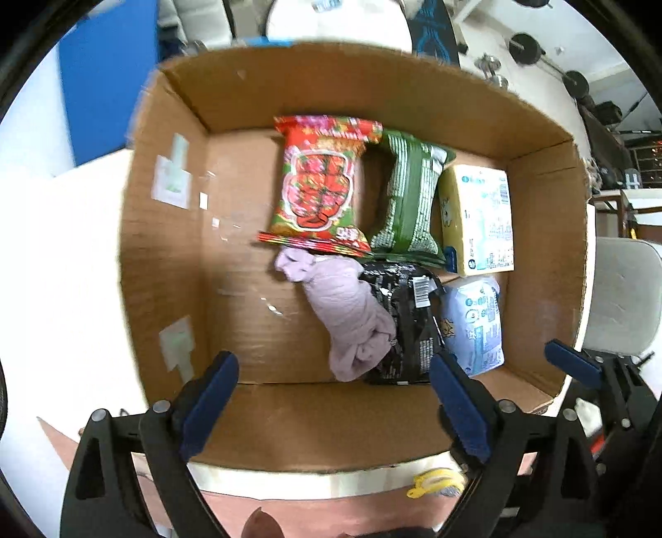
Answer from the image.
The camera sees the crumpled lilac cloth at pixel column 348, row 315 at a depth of 17.7 centimetres.
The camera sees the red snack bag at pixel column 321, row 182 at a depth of 16.8 centimetres.
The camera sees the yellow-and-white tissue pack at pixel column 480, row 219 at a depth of 17.4 centimetres.
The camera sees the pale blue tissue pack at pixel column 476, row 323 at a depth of 19.2 centimetres.
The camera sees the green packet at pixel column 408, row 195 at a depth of 16.7 centimetres.
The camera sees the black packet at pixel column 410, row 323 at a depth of 20.5 centimetres.
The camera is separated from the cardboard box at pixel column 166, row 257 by 13.8 centimetres.
